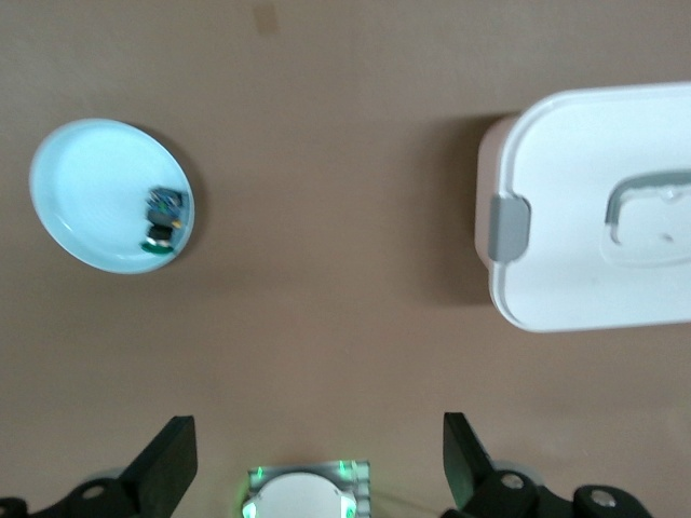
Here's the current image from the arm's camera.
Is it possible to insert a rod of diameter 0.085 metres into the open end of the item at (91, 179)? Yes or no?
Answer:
yes
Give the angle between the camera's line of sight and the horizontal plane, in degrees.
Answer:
70
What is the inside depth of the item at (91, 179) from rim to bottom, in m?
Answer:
0.017
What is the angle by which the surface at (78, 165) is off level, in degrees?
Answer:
1
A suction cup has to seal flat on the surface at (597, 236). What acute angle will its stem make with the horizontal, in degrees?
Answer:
88
